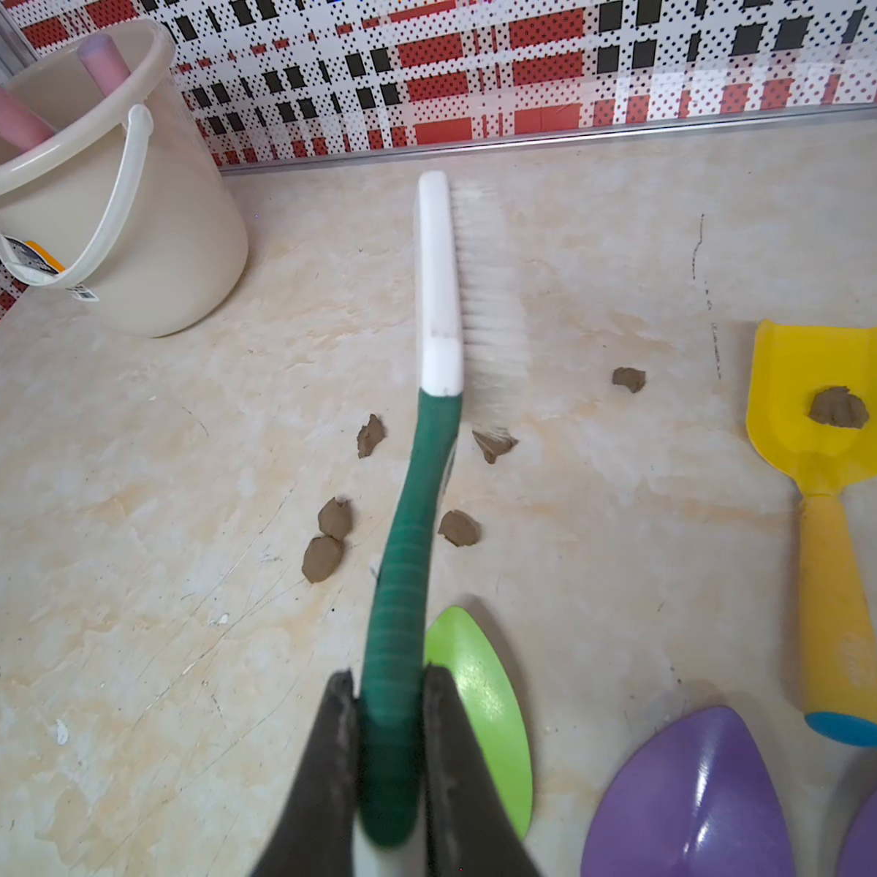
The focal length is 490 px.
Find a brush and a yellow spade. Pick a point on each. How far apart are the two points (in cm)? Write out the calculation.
Brush: at (471, 315), depth ≈ 13.0 cm
Yellow spade: at (807, 360), depth ≈ 27.8 cm
Difference in the image plane ≈ 21.7 cm
Depth difference = 27.8 - 13.0 = 14.8 cm
Total distance = √(difference in the image plane² + depth difference²) = √(21.7² + 14.8²) = 26.3 cm
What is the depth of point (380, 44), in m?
0.512
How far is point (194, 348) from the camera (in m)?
0.470
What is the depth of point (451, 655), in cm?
25.7
